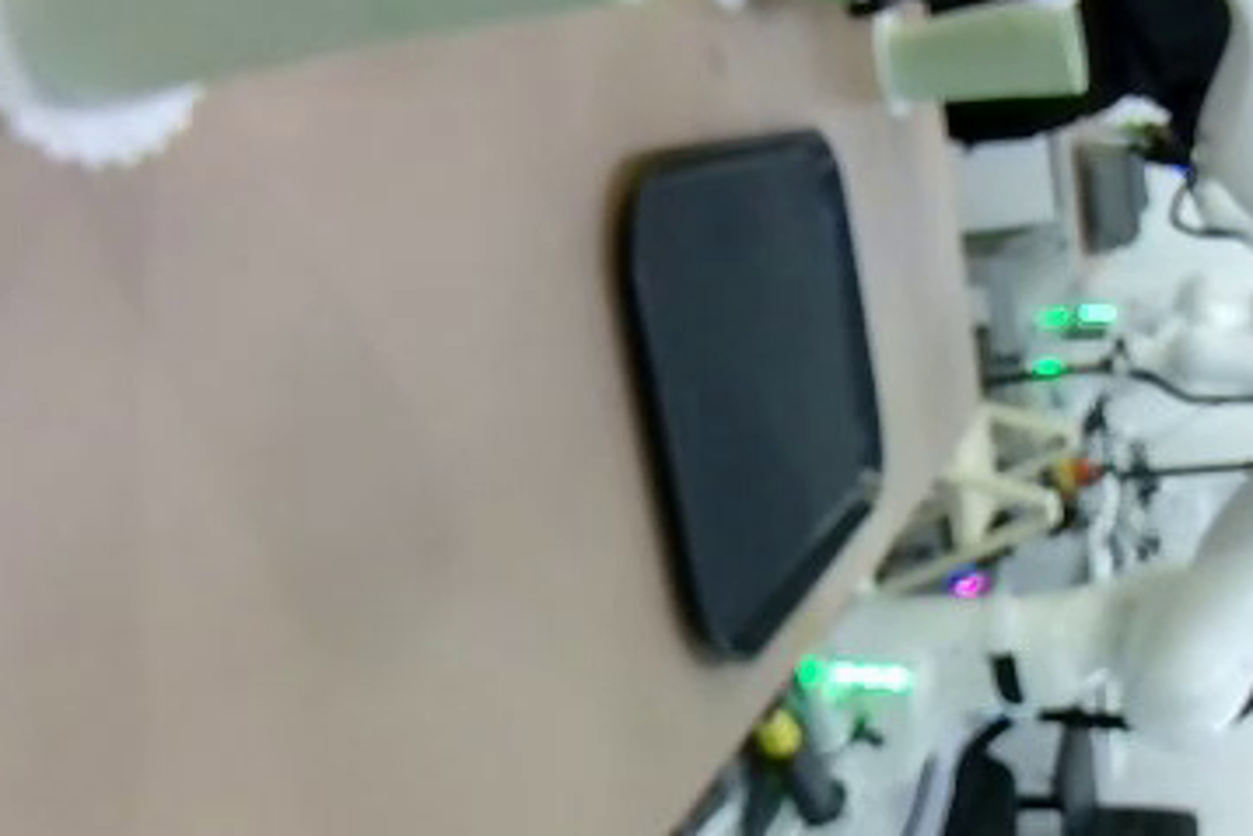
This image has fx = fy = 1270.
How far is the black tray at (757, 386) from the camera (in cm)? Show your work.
Real size ≈ 26.4 cm
Opposite edges: (718, 144), (793, 607)
Apparent size = √((793 − 718)² + (607 − 144)²) = 469 px
Depth = focal length × real size ÷ apparent size = 1270 × 26.4 ÷ 469 = 71.5 cm
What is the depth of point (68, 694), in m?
0.296
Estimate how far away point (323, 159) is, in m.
0.393
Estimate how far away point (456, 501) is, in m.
0.460
